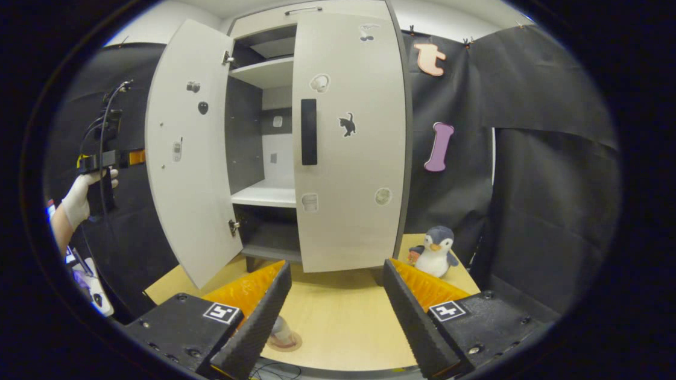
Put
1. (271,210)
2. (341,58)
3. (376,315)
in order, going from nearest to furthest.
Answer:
(341,58), (376,315), (271,210)

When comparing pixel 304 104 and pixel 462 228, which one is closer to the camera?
pixel 304 104

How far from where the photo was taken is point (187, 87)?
26.7 centimetres

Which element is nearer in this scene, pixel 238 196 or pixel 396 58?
pixel 396 58

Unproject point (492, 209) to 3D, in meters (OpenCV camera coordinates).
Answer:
(0.845, 0.123, 0.797)

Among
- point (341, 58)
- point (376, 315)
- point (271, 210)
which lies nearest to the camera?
point (341, 58)

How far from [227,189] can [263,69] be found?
1.397ft

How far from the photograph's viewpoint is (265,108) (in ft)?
2.17

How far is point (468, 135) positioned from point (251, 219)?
3.803 feet

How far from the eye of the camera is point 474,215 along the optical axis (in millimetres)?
938

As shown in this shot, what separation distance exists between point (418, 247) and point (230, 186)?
674 millimetres

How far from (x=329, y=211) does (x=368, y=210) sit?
0.300 ft

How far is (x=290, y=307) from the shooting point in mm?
480

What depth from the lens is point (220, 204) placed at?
460 mm

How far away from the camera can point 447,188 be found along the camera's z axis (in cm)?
94.7

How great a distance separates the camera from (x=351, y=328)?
1.307ft

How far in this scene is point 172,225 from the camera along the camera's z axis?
0.28 metres

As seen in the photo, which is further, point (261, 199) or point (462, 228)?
point (462, 228)

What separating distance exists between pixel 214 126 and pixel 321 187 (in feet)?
1.11

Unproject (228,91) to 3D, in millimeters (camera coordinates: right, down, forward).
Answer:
(-320, -329, 432)

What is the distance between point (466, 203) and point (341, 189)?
906 millimetres

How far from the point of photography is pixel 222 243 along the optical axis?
461 mm

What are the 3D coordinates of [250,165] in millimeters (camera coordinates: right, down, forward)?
(-306, -97, 622)
